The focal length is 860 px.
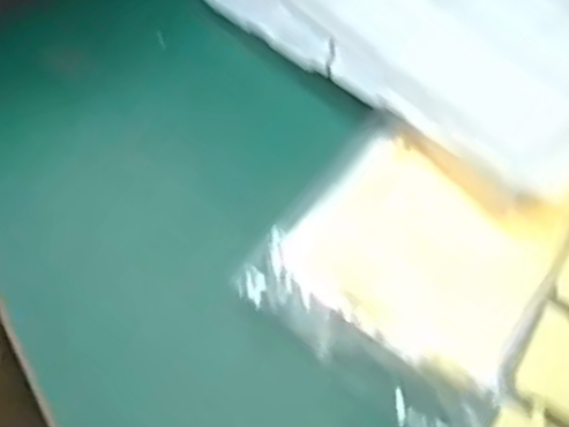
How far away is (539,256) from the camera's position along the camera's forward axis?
0.35 metres

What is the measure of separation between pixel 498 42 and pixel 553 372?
0.497ft

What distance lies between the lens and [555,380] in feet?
1.08

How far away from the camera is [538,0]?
39.9 centimetres

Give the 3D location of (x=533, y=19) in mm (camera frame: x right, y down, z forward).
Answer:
(117, -91, 393)

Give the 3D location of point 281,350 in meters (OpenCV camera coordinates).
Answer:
(-0.001, 0.055, 0.357)

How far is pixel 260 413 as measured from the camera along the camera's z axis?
0.35 metres

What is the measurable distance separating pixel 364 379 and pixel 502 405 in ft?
0.18

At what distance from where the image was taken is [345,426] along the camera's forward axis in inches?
13.38

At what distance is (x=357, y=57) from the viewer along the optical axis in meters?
0.40

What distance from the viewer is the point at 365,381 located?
34.3 cm

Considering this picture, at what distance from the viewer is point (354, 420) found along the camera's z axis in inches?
13.37

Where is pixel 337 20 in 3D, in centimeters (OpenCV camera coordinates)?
(2.5, -9.2, 40.5)

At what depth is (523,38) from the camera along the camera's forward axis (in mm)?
388
